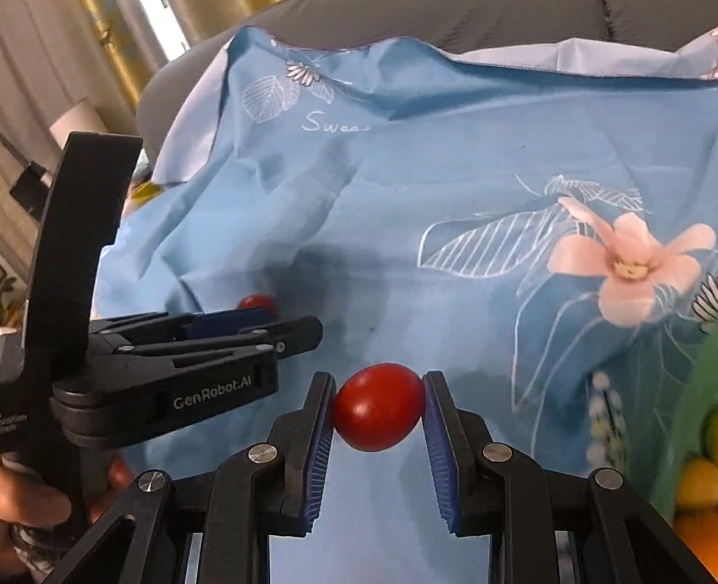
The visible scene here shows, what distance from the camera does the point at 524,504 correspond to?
6.0 cm

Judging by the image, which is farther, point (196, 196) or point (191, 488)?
point (196, 196)

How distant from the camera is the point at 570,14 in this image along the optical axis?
0.29m

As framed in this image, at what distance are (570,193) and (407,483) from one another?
0.20 meters

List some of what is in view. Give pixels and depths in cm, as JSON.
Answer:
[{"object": "grey sofa", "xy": [502, 7], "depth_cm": 31.3}, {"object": "larger red tomato", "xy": [378, 407], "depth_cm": 10.6}]

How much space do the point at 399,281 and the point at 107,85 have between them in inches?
46.65

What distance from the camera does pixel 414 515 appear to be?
0.444 ft

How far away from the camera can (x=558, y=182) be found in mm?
228

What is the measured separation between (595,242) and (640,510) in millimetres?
144

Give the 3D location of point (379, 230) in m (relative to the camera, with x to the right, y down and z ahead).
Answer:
(0.012, -0.038, 0.230)

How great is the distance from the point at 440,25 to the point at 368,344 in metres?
0.37

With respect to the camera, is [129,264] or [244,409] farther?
[129,264]

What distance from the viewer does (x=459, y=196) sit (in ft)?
0.83

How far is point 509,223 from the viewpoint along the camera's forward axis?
18.8 centimetres

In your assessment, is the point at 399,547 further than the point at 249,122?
No

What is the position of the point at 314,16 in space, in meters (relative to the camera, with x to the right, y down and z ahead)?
(-0.060, -0.343, 0.376)

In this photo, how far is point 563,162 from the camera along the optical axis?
0.24 m

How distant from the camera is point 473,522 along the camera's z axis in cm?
6.5
